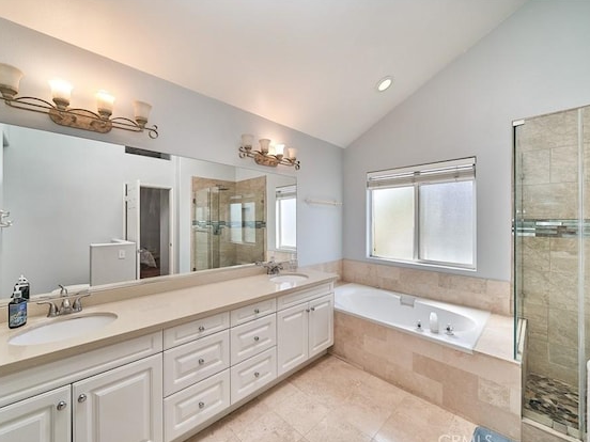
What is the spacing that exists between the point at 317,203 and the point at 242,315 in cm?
182

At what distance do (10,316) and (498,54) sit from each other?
411 centimetres

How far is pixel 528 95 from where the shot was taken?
2365 mm

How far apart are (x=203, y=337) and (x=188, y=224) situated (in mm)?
933

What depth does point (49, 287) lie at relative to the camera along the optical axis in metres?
1.33

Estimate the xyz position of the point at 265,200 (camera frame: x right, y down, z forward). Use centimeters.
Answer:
(-33, -22, 265)

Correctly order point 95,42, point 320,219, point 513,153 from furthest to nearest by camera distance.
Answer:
point 320,219
point 513,153
point 95,42

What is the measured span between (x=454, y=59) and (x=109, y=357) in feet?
12.3

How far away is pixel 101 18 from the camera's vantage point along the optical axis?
136 cm

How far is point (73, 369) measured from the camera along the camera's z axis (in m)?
1.01

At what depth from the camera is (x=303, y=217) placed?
2.98 meters

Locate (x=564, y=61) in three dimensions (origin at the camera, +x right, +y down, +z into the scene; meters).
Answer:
(2.18, -1.31, 2.23)

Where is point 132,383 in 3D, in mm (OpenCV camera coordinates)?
(-829, 823, 1181)

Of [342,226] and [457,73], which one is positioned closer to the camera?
[457,73]

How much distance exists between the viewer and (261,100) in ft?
7.52

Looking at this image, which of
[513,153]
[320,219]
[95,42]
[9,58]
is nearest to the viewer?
[9,58]

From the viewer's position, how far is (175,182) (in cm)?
190

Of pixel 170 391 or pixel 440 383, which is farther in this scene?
pixel 440 383

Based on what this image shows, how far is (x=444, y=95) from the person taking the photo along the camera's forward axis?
278 centimetres

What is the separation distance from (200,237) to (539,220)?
2.94 m

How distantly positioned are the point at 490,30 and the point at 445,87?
525 mm

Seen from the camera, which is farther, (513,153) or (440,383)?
(513,153)

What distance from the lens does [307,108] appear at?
102 inches
